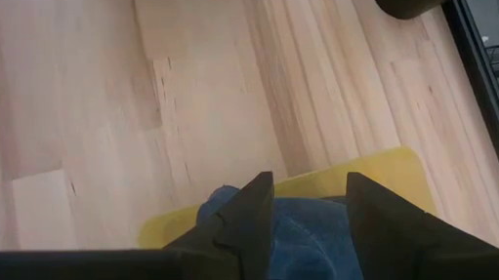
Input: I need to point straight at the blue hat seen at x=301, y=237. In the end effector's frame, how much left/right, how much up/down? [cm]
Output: Right: 0.3 centimeters, down: 10.5 centimeters.
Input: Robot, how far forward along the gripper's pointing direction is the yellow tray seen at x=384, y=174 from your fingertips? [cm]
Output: Roughly 22.9 centimeters.
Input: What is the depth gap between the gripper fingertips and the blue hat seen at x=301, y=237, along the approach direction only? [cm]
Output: Roughly 10.2 centimeters.
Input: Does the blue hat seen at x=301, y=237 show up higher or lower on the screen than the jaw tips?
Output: Lower.
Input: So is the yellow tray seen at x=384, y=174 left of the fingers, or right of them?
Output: Right.
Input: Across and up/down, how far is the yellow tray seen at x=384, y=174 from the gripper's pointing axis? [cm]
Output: Right: 10.6 centimeters, down: 11.8 centimeters.
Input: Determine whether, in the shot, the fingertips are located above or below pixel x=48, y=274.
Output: Above.
